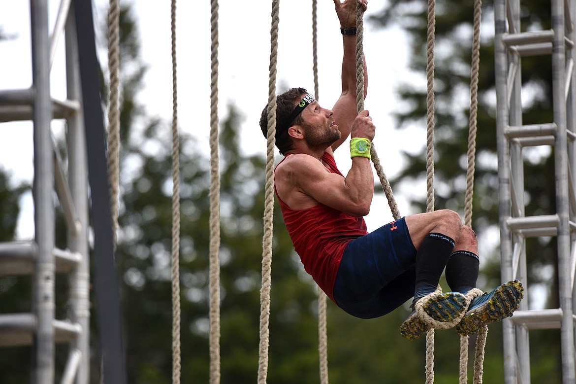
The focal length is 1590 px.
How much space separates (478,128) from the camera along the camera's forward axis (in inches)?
1046

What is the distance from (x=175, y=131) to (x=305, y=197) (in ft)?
6.60

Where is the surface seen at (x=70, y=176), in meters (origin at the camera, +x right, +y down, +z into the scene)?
(-0.72, -0.05, 5.29)

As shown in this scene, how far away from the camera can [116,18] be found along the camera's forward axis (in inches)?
209

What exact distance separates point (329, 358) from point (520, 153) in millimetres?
28315

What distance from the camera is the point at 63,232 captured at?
34.5 metres

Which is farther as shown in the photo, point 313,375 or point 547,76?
point 313,375

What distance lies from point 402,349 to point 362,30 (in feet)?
116

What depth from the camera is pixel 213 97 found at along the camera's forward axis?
612cm

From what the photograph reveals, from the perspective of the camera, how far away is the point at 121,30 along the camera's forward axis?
4141 cm

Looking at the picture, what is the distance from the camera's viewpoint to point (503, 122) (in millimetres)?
10008

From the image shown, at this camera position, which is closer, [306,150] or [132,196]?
[306,150]

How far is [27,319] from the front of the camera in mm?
4738

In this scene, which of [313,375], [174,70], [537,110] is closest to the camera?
[174,70]

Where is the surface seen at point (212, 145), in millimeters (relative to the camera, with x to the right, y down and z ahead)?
(-289, -178, 6125)

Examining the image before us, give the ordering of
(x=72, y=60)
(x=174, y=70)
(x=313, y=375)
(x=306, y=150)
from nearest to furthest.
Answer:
(x=72, y=60), (x=306, y=150), (x=174, y=70), (x=313, y=375)

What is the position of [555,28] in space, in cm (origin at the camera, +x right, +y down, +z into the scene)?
(169, -103, 1004)

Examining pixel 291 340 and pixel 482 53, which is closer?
pixel 482 53

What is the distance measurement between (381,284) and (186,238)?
3206cm

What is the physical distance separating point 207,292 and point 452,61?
35.2 feet

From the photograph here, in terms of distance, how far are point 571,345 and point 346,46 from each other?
2.36m

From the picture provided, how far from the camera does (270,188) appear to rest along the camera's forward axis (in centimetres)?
632

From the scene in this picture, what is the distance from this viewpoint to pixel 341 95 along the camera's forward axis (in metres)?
8.81
